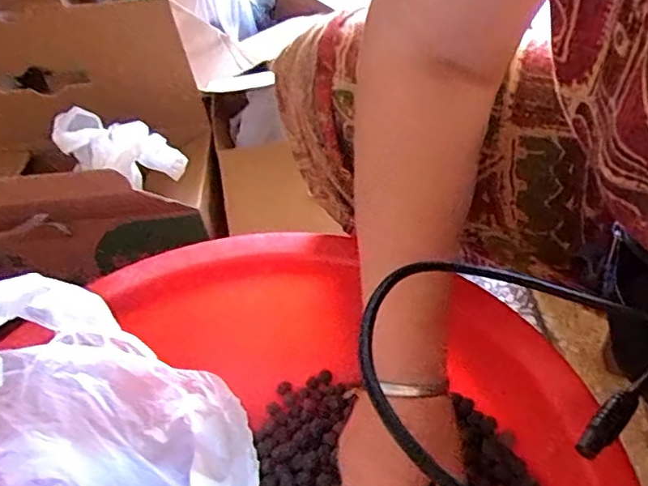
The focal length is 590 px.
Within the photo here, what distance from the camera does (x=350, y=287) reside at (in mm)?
540

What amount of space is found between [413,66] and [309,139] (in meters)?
0.14

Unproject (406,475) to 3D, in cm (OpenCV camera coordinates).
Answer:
(5.3, 14.9, 36.5)

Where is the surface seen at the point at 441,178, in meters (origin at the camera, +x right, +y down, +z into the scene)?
(0.075, -0.040, 0.366)

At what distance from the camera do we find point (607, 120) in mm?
278

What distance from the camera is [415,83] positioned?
34.7cm

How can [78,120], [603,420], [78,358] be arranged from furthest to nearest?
[78,120]
[78,358]
[603,420]

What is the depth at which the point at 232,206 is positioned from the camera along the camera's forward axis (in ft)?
2.53

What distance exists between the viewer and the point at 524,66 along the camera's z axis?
40.7 centimetres

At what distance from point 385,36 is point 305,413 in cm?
35.9

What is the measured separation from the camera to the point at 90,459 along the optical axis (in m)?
0.43

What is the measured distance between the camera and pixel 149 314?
54.5 cm

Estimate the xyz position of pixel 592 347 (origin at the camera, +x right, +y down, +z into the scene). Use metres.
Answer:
(0.373, 0.145, 0.773)

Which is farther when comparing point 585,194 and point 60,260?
point 60,260

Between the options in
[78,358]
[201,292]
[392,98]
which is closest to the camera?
[392,98]

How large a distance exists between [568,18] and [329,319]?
35.5 cm

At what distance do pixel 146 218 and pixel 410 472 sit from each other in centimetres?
50.4

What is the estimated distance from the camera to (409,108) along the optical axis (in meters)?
0.35

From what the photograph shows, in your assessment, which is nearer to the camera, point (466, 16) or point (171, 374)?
point (466, 16)

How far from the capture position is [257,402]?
576 mm

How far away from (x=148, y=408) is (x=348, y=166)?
230 millimetres

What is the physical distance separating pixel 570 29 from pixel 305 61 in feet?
0.71
